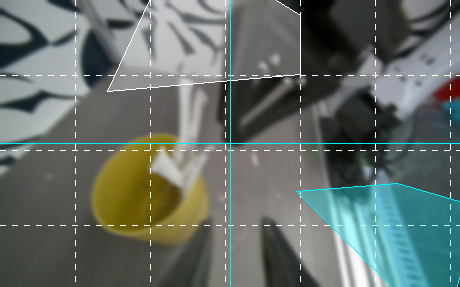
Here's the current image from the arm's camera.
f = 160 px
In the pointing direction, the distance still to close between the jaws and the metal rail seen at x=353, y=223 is 0.137 m.
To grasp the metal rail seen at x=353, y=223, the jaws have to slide right.
